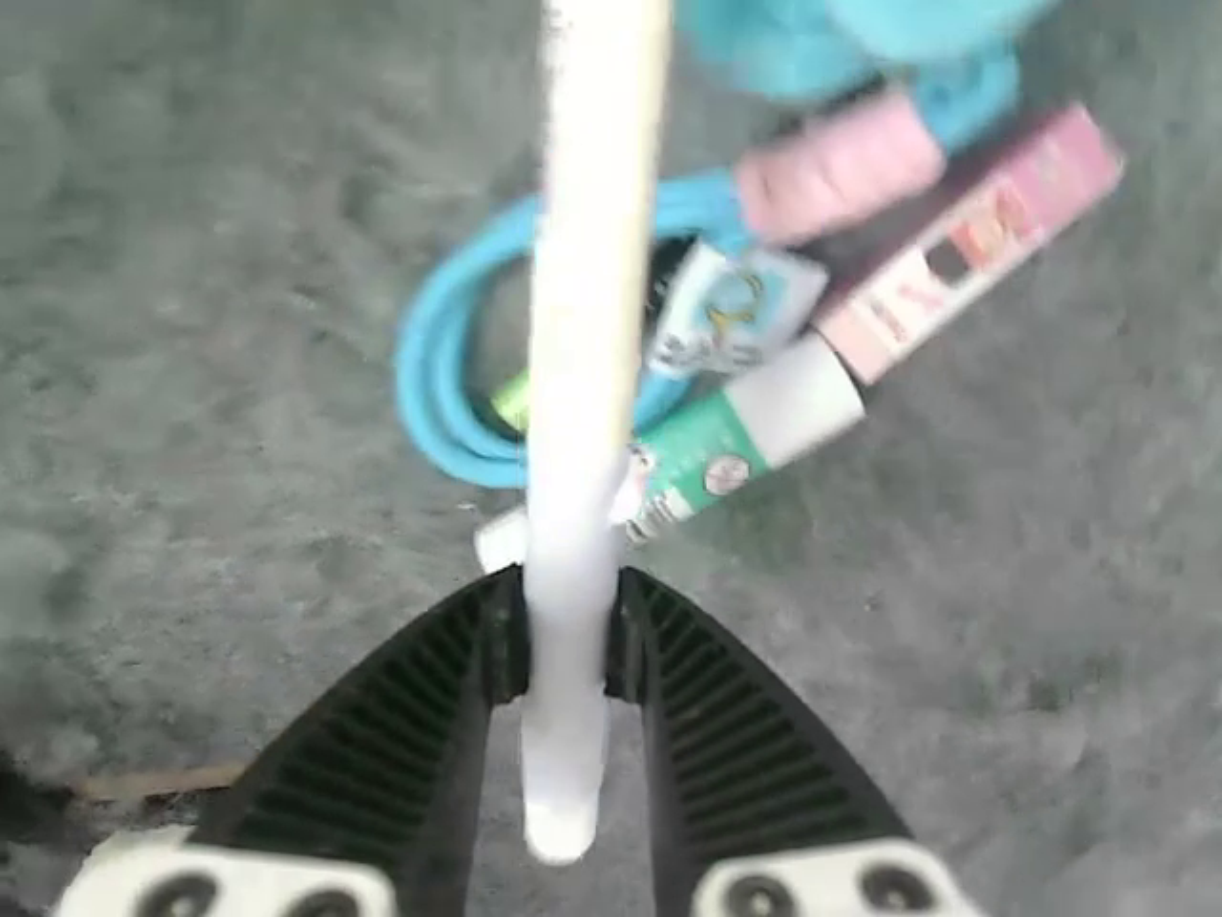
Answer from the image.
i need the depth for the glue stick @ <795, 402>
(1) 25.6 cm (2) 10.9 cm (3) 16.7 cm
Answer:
(3)
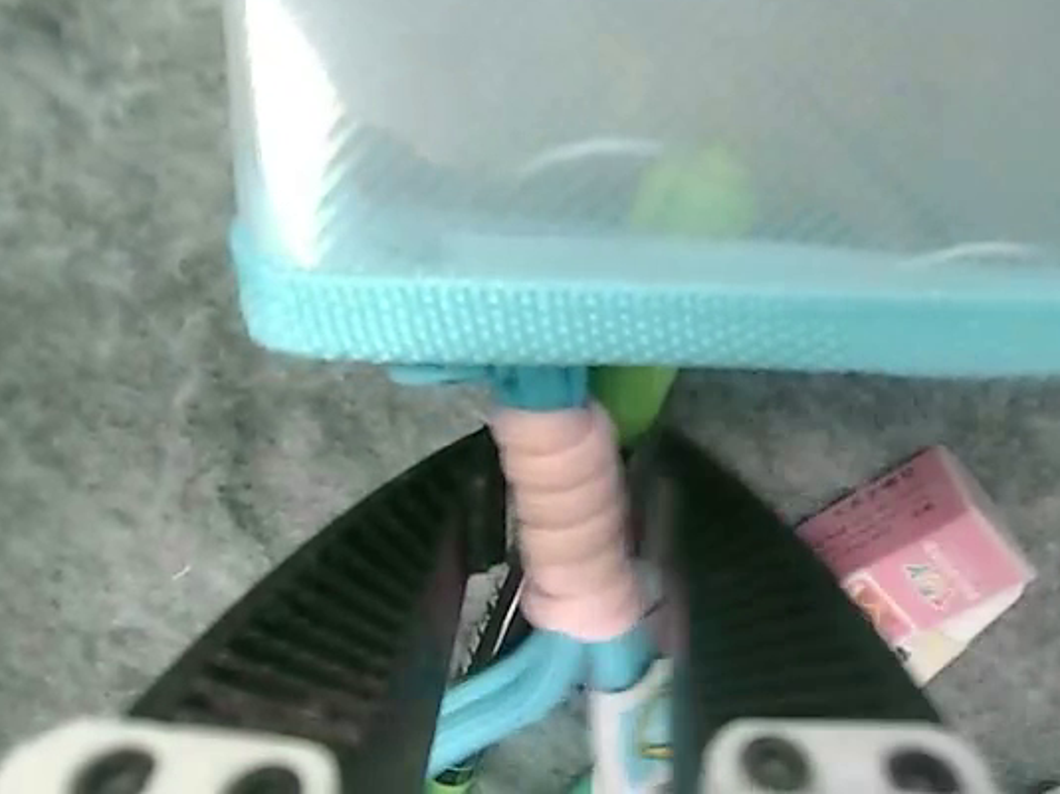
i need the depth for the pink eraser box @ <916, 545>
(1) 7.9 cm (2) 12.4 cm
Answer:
(2)
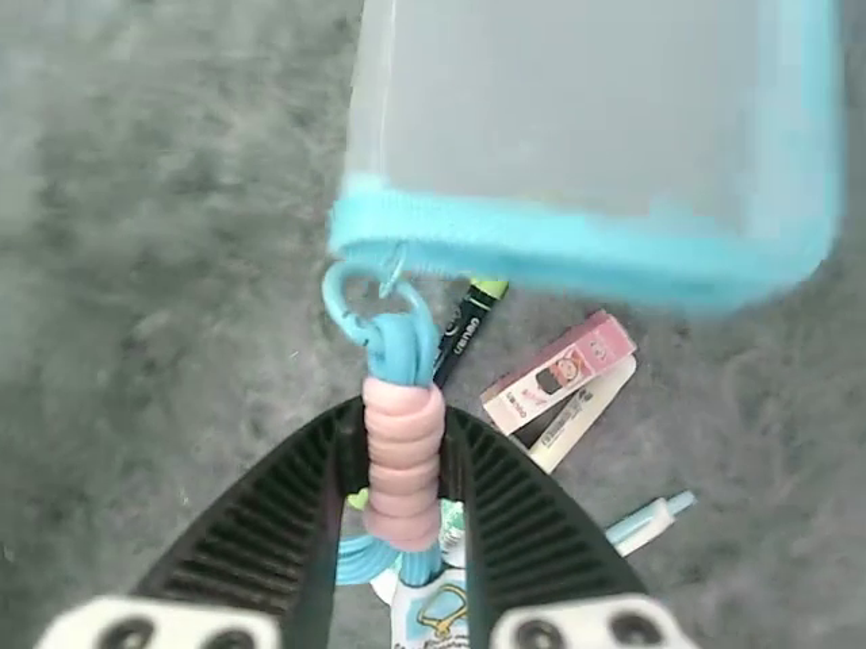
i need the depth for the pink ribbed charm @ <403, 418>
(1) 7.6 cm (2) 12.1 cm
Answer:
(2)
